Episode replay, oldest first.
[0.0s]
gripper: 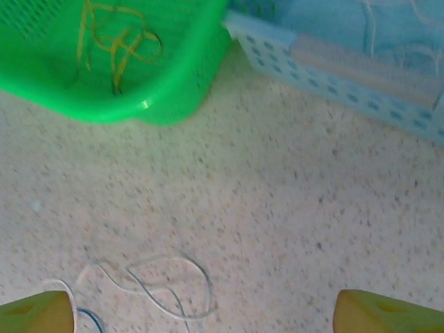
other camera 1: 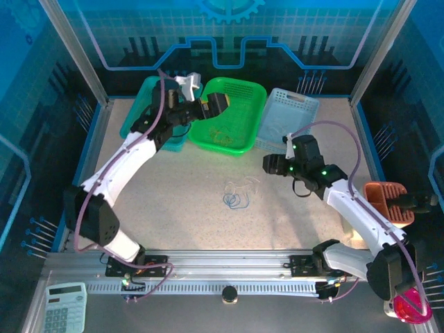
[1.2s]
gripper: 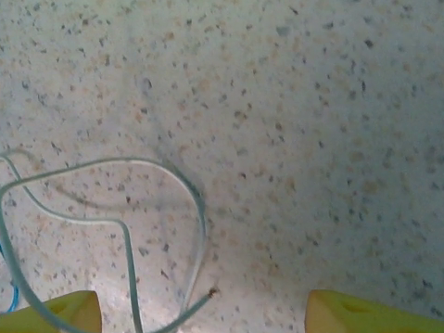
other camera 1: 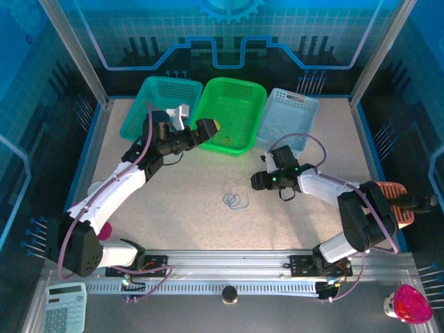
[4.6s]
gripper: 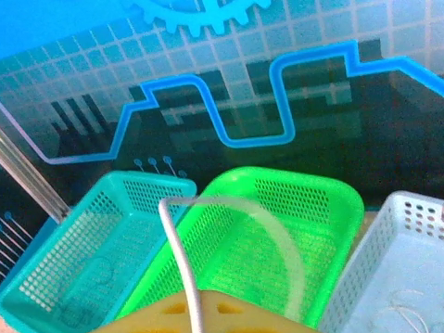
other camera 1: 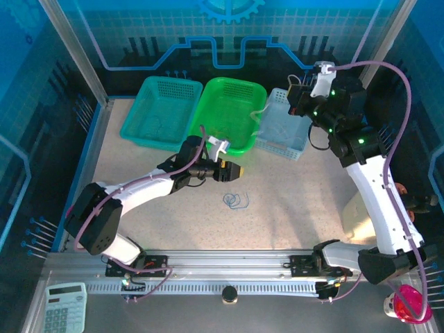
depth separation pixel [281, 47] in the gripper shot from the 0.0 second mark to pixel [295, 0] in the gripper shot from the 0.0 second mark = 10cm
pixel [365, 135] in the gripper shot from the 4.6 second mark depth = 55cm
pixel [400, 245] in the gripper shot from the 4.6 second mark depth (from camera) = 55cm
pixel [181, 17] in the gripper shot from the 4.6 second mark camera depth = 50cm
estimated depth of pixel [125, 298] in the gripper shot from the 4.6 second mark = 52cm
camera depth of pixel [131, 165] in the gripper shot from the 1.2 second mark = 14cm
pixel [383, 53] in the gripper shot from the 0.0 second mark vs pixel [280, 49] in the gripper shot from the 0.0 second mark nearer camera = pixel [280, 49] in the gripper shot from the 0.0 second mark
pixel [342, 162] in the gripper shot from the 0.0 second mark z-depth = 26cm
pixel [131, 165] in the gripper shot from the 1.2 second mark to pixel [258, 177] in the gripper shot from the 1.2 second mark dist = 5cm
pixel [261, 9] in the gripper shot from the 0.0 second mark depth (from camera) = 27cm
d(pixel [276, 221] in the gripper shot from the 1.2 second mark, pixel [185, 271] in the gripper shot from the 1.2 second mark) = 4cm
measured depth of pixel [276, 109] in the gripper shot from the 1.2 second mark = 12cm
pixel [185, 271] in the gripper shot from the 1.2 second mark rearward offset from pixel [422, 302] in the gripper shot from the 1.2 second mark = 2cm
